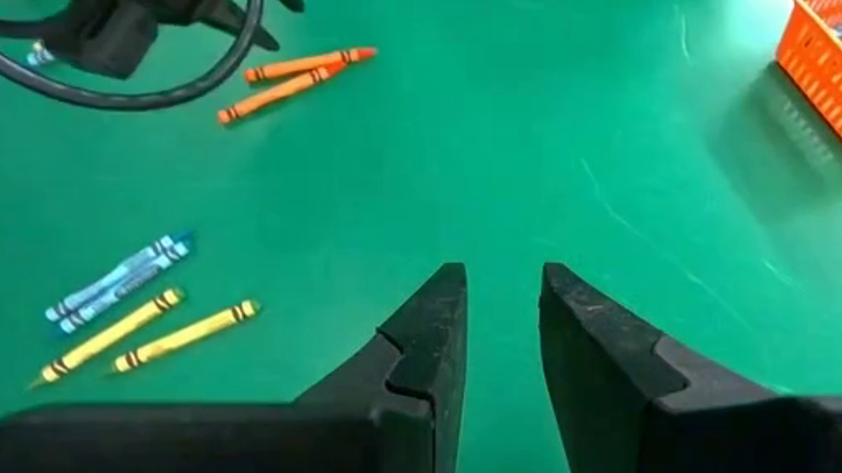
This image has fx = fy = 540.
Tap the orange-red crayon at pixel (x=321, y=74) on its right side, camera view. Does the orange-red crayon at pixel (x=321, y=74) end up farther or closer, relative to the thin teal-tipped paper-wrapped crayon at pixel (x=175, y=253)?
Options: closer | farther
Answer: closer
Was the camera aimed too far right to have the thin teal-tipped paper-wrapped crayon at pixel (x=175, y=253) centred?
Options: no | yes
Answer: yes
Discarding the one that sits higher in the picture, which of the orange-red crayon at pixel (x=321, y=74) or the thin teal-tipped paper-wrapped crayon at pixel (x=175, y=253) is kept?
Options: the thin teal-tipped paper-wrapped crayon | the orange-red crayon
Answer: the thin teal-tipped paper-wrapped crayon
